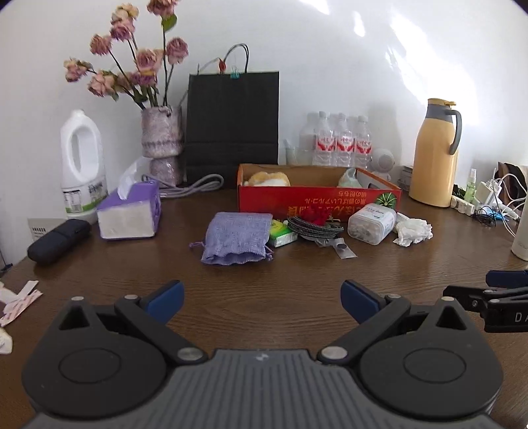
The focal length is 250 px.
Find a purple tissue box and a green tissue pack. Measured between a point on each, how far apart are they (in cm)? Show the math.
Purple tissue box: pixel (130, 212), depth: about 35.5 cm
Green tissue pack: pixel (280, 235), depth: about 36.0 cm
Offset across the image: about 24.1 cm
Depth offset = 36.0 - 35.5 = 0.5 cm
Straight-line distance = sqrt(offset across the image^2 + depth offset^2) = sqrt(24.1^2 + 0.5^2) = 24.1 cm
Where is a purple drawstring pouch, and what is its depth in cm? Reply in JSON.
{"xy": [236, 237], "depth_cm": 33.5}
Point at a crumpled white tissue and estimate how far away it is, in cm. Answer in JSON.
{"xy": [412, 230], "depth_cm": 37.1}
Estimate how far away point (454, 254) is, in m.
0.333
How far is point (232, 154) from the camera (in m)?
0.642
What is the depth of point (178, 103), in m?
0.681
